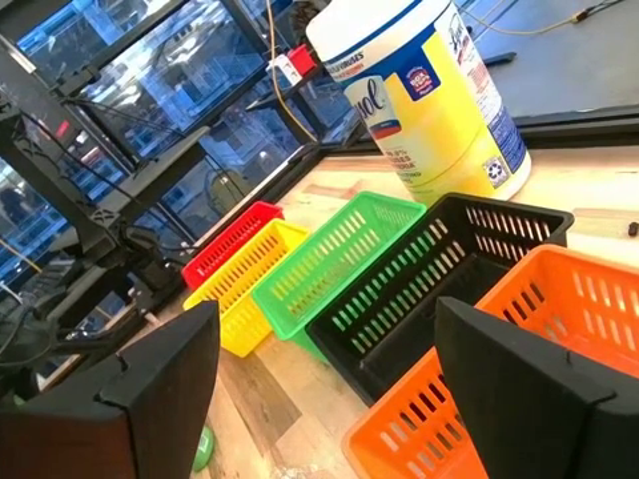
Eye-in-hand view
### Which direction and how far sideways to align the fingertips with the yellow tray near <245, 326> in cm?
Just about 6.0 cm left.

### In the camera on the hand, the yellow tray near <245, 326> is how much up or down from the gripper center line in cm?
That's 17.7 cm down, gripper frame.

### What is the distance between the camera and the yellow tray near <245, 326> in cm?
Depth: 43.5 cm.

